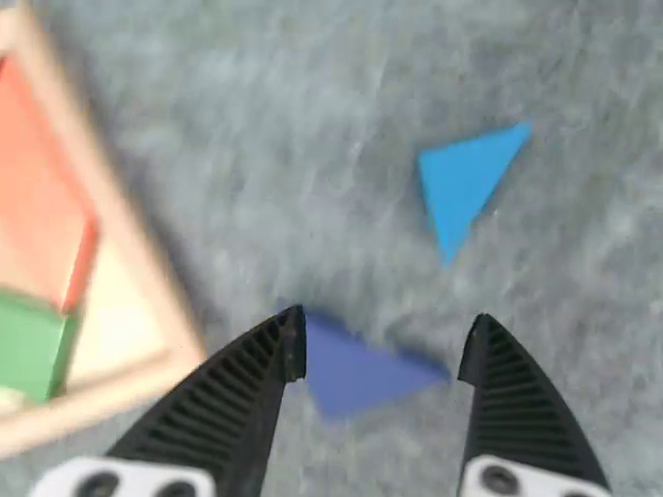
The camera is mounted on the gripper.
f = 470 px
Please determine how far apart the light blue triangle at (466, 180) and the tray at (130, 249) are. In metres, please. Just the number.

0.111

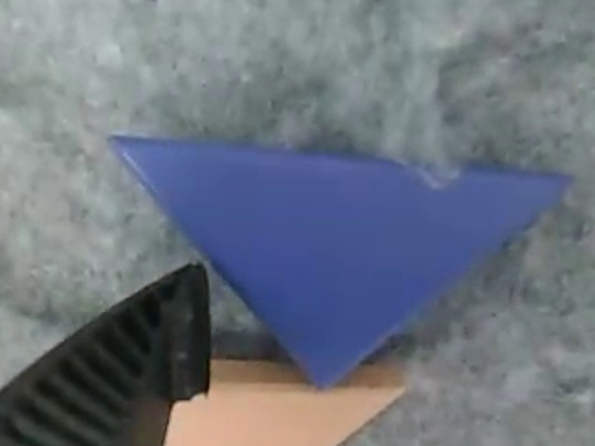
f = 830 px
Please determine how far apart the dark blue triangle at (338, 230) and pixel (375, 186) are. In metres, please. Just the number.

0.008

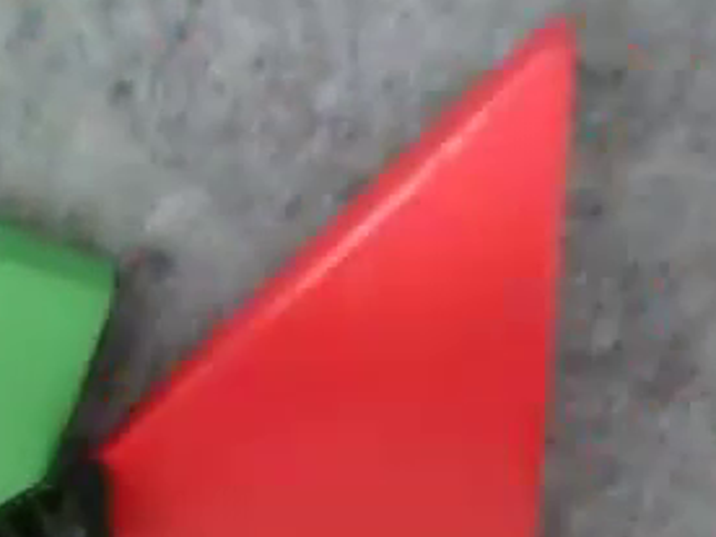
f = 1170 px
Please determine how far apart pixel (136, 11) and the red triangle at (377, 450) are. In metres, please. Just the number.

0.048

